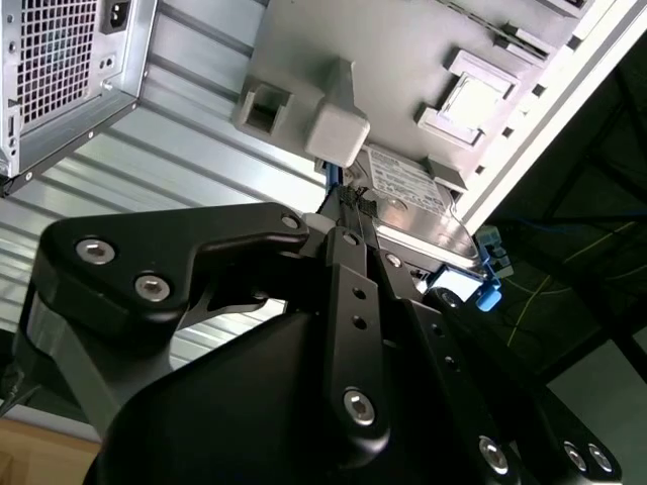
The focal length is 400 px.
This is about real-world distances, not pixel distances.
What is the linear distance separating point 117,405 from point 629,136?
1435mm

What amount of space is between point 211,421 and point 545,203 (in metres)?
1.412

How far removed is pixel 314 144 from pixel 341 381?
0.162 m

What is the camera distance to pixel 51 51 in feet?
0.720

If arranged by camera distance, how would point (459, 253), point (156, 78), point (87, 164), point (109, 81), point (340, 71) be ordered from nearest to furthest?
point (459, 253) → point (340, 71) → point (109, 81) → point (156, 78) → point (87, 164)

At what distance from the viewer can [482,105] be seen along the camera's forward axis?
0.317 metres

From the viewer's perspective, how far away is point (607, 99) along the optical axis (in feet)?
3.533

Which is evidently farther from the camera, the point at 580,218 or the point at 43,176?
the point at 580,218

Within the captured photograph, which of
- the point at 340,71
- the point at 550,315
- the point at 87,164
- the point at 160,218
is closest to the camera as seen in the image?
the point at 160,218

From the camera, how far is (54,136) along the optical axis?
0.241 m

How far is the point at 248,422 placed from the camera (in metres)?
0.061

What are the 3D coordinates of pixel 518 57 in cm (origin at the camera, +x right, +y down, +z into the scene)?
(14.5, -13.6, 29.4)

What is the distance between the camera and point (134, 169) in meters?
0.380

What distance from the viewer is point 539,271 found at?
55.62 inches

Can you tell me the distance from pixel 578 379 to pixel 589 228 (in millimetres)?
673

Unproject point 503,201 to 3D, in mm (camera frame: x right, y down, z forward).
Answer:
(580, -125, 1269)

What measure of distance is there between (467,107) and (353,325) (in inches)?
11.34

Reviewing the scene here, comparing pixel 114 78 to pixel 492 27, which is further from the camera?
pixel 114 78

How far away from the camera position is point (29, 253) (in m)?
0.442

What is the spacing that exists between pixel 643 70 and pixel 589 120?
0.528ft

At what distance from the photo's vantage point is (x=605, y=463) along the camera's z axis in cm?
8.2

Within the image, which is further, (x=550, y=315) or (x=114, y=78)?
(x=550, y=315)

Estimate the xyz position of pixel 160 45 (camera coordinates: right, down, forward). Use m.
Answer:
(-0.130, -0.156, 0.318)
